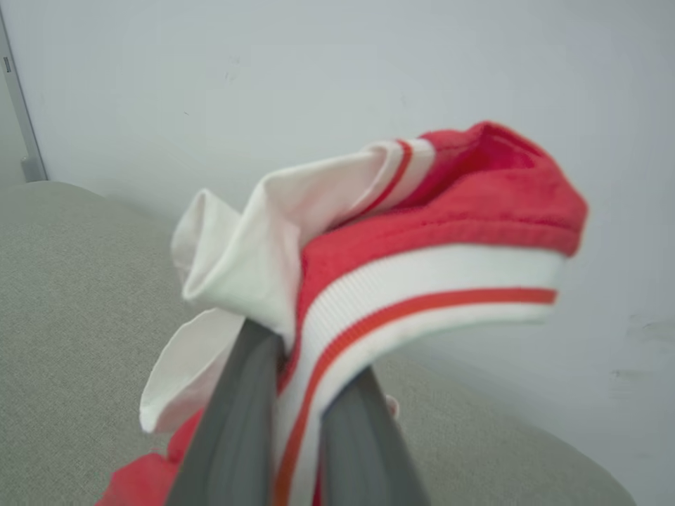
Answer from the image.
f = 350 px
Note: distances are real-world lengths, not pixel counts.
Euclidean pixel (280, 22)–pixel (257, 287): 56.1 cm
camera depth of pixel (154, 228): 59.8 cm
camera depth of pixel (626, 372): 55.6 cm
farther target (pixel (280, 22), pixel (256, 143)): pixel (256, 143)
